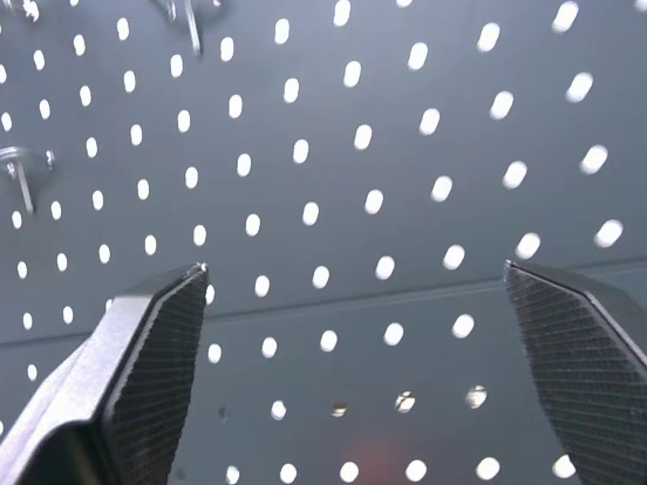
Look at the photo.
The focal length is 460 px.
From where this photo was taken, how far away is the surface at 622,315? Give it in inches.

2.8 inches

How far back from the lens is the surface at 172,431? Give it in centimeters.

7.8 centimeters

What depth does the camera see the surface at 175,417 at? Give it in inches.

3.1 inches

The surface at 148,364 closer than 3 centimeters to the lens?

no

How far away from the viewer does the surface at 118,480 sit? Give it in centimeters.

6.1 centimeters

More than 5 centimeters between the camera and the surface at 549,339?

yes

